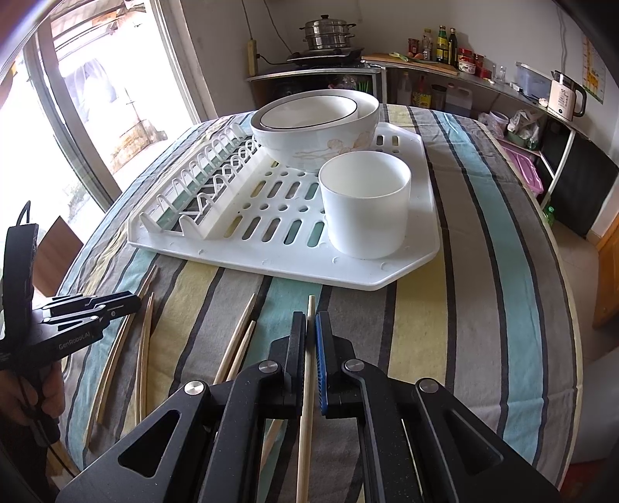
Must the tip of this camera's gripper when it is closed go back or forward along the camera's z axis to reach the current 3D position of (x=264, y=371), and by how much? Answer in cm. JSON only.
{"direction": "back", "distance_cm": 5.5}

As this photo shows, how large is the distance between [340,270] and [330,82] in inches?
50.24

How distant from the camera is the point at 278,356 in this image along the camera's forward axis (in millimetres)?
87

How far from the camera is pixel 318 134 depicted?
7.97 inches

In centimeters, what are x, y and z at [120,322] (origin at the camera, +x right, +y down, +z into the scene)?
(-20.7, 7.0, 19.6)

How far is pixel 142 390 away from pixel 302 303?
16.9cm

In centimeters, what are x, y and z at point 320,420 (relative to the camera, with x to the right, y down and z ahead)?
(0.9, 10.6, 13.1)

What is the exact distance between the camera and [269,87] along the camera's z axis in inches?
45.90

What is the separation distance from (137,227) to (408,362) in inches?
13.96

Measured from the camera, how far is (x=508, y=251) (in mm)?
178

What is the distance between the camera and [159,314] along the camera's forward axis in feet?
0.647

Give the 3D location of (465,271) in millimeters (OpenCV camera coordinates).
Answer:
(139, 10, 177)

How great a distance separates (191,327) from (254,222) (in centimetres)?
12.2

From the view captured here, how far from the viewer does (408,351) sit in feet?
0.491

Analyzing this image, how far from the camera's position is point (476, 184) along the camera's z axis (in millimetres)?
238

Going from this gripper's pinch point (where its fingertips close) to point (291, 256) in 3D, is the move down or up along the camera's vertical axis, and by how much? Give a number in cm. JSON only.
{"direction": "up", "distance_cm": 3.9}

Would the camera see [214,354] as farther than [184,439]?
Yes

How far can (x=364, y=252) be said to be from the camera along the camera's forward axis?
0.582 ft

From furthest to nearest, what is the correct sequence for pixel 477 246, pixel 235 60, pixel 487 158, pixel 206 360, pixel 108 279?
pixel 235 60
pixel 487 158
pixel 108 279
pixel 477 246
pixel 206 360

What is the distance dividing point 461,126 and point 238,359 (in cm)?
51.3

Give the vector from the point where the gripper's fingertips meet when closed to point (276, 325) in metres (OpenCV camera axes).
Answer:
(-0.025, 0.014, 0.047)

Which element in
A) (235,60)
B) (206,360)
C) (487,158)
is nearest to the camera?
(206,360)

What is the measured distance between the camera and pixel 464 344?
0.142 m

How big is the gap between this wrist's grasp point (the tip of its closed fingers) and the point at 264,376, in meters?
0.060

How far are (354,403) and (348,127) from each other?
219 millimetres

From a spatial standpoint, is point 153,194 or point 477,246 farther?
point 153,194

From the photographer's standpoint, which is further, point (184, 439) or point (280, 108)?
point (280, 108)
